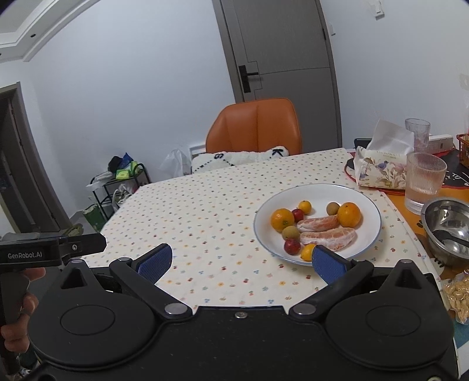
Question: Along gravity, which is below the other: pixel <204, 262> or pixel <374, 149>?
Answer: pixel <204, 262>

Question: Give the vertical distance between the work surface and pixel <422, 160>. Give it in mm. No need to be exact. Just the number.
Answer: 81

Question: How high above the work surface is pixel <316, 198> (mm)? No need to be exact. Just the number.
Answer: 19

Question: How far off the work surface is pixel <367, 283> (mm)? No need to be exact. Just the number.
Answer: 173

